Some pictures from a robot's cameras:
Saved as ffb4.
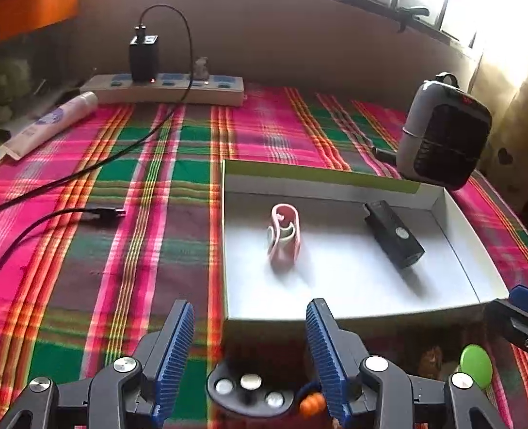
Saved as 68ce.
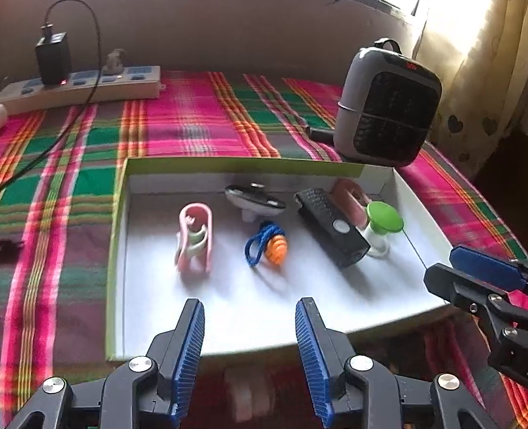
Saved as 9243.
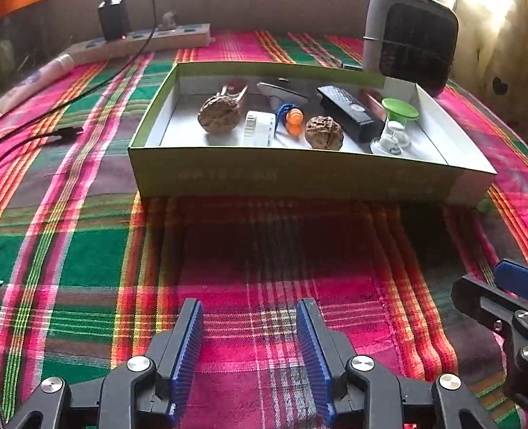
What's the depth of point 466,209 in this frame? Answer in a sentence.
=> The camera is separated from point 466,209 by 18.6 centimetres.
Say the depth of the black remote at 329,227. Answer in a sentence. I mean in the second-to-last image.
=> From the lens, the black remote at 329,227 is about 20.8 centimetres away.
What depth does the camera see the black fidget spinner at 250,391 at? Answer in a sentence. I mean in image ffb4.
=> Measured from the camera, the black fidget spinner at 250,391 is 13.1 centimetres away.
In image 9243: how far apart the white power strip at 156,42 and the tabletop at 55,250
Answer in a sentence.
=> From the white power strip at 156,42 to the tabletop at 55,250 it is 37.4 centimetres.
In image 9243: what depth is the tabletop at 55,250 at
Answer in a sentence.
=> Looking through the camera, the tabletop at 55,250 is about 14.0 centimetres away.
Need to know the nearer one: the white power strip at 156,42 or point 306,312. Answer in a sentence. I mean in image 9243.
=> Of the white power strip at 156,42 and point 306,312, the shallower in depth is point 306,312.
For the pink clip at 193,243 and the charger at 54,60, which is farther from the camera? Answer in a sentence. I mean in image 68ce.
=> In terms of distance to the camera, between the pink clip at 193,243 and the charger at 54,60 the larger belongs to the charger.
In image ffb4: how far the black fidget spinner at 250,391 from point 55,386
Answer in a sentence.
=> The segment joining the black fidget spinner at 250,391 and point 55,386 has a length of 9.9 centimetres.
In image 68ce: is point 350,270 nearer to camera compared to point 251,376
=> no
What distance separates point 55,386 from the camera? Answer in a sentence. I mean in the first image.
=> Relative to the camera, point 55,386 sits at a depth of 5.8 centimetres.
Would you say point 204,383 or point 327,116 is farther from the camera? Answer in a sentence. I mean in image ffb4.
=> As for point 204,383 and point 327,116, the farther away is point 327,116.
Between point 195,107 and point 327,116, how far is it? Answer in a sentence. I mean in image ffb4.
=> Taking depth into account, point 327,116 and point 195,107 are 20.9 centimetres apart.
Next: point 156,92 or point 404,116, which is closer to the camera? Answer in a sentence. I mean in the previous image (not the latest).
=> Of point 156,92 and point 404,116, the camera is closer to point 404,116.
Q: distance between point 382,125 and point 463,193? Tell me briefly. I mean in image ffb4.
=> Straight-line distance, point 382,125 to point 463,193: 19.2 centimetres.
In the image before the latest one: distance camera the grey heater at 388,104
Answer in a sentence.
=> The grey heater at 388,104 has a depth from the camera of 28.1 centimetres.
